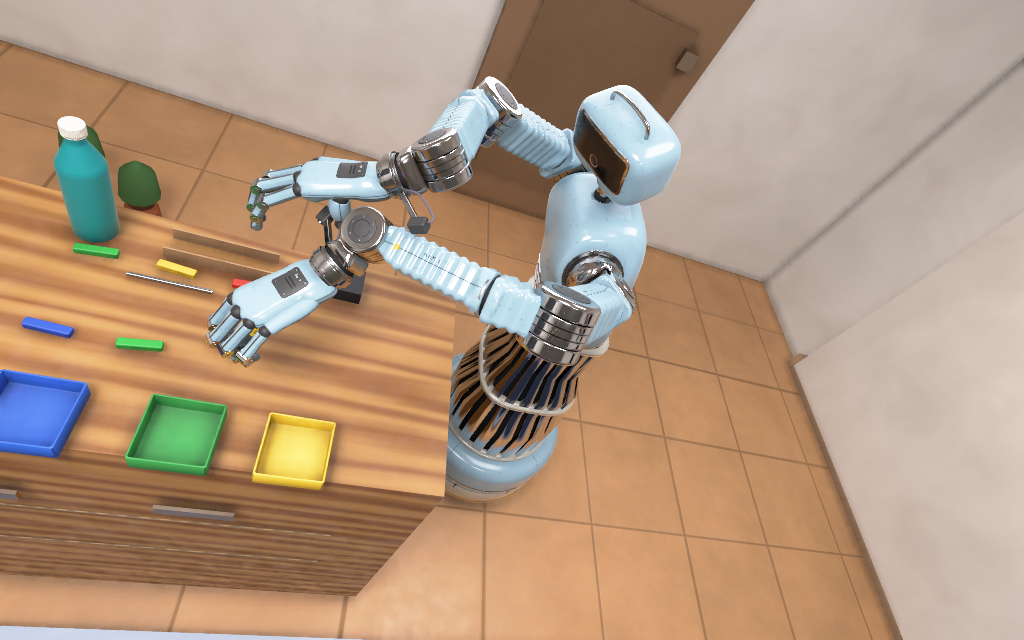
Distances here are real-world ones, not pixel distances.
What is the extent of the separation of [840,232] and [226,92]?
3060 millimetres

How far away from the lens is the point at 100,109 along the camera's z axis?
2.12m

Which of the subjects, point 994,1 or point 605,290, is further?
point 994,1

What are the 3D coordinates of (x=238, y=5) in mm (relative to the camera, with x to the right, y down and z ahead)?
(-1025, -1179, 2037)

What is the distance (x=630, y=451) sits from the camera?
216.7cm

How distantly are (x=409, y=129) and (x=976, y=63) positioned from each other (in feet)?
7.93

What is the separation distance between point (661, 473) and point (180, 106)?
98.51 inches

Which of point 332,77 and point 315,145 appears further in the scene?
point 315,145

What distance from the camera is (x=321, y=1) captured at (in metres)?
2.03

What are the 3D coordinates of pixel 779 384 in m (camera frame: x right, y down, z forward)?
(1.380, 0.333, 2.803)

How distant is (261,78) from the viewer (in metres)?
2.26

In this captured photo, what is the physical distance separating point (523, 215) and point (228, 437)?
2138 mm

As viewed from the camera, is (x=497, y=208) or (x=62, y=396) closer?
(x=62, y=396)

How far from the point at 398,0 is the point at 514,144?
4.533 feet

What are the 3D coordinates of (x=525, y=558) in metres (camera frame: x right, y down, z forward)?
(0.043, 0.766, 1.746)

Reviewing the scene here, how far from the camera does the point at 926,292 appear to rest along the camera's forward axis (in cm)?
232.4

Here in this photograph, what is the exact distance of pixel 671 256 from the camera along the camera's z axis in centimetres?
309.9

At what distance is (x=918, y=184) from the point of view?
8.369ft

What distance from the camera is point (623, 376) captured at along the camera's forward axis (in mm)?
2394

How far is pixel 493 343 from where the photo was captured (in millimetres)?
1478

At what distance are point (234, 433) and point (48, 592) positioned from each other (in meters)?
0.90
